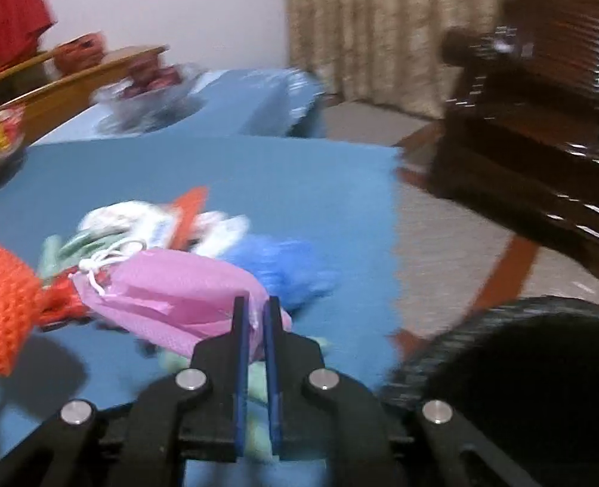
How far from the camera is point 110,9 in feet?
4.560

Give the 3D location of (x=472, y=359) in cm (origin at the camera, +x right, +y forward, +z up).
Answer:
(13.7, 25.5, -9.2)

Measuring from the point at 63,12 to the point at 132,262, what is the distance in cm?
185.2

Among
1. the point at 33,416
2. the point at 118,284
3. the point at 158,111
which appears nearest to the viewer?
the point at 118,284

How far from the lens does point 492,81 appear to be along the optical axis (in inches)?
45.37

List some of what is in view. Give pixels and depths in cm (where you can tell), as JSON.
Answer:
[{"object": "pink pouch", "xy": [182, 301], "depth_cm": 13.2}, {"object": "black bin", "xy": [551, 402]}]

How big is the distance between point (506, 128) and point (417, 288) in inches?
23.51

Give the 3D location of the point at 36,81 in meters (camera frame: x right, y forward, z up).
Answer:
(-1.134, 1.171, 0.701)

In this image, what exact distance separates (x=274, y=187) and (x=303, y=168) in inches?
2.28

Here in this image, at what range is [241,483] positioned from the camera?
7.87 inches

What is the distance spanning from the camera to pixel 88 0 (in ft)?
4.181

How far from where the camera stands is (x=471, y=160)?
115.6 centimetres

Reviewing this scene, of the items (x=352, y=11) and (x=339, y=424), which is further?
(x=352, y=11)

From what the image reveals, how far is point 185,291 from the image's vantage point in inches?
5.20

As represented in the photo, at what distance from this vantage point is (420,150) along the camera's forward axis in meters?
1.664

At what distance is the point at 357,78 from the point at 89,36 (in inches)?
64.67

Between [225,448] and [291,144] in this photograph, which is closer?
[225,448]

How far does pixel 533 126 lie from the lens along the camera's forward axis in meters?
1.024
